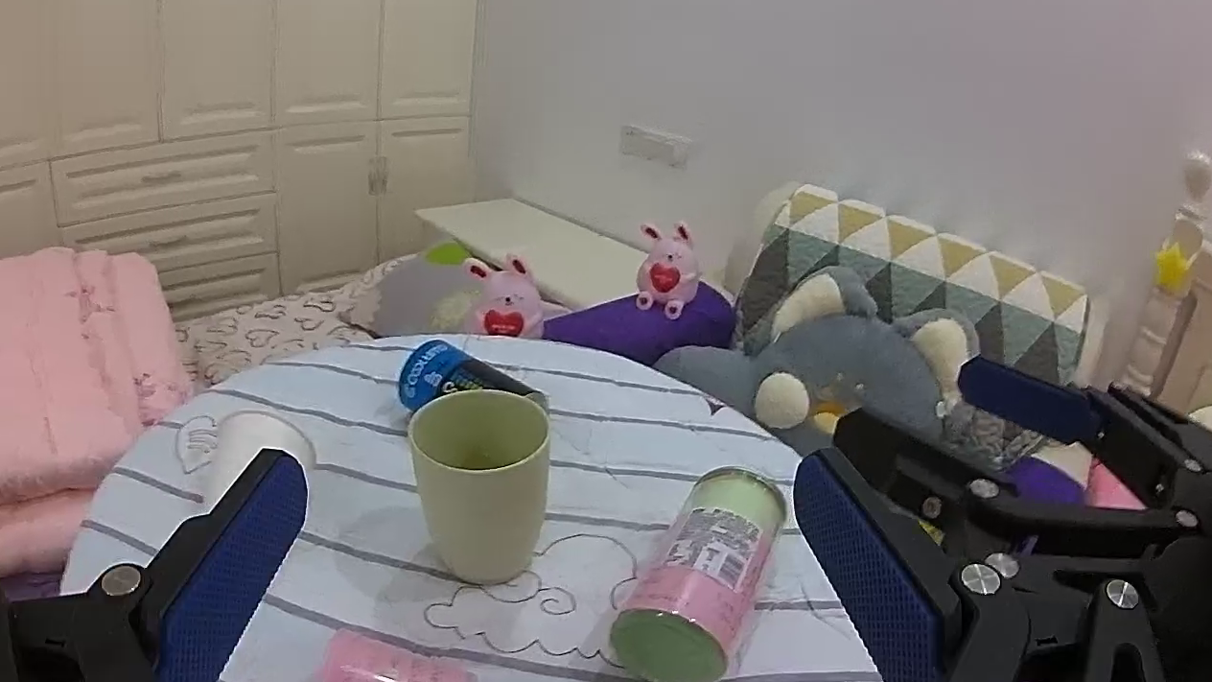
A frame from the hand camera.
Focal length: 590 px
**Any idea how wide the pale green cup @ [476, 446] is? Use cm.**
Roughly 7.0 cm.

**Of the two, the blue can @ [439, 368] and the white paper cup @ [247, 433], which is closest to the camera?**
That's the white paper cup.

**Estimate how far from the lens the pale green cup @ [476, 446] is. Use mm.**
350 mm or so.

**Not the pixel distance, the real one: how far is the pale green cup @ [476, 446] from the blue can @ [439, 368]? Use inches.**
Straight line: 4.4 in.

